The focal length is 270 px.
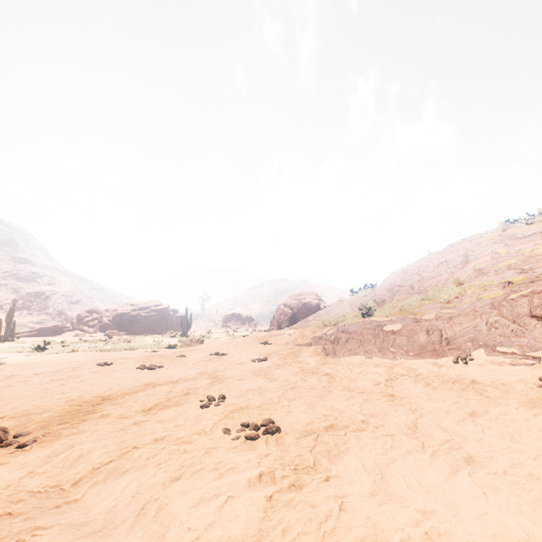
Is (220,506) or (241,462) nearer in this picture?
(220,506)

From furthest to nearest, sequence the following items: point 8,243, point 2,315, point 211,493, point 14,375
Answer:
point 8,243 → point 2,315 → point 14,375 → point 211,493

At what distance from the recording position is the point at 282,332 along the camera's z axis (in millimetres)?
12281

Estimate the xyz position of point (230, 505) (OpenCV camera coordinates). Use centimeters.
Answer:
(-29, 167, 193)

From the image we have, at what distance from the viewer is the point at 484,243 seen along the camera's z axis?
11.8m

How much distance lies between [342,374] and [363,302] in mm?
8759

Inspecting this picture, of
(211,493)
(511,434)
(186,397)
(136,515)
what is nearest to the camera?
(136,515)

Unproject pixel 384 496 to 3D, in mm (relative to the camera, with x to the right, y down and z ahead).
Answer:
(841, 1679, 2016)

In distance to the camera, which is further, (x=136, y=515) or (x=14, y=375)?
(x=14, y=375)

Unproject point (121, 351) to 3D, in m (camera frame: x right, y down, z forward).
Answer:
(-7.26, 3.93, 13.16)

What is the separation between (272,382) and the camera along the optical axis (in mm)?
5762

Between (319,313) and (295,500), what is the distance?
15843 millimetres

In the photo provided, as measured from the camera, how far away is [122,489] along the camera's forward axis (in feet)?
6.88

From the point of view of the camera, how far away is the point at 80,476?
7.39 ft

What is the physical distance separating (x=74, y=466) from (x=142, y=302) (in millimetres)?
42692

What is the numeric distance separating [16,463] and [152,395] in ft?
8.18

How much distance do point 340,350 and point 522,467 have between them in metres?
6.64

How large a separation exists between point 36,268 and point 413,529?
9377 cm

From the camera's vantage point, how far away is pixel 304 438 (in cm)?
306

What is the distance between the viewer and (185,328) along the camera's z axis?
27.0m

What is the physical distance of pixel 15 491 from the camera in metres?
2.08

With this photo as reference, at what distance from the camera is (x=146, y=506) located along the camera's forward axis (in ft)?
6.30

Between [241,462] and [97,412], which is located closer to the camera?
[241,462]
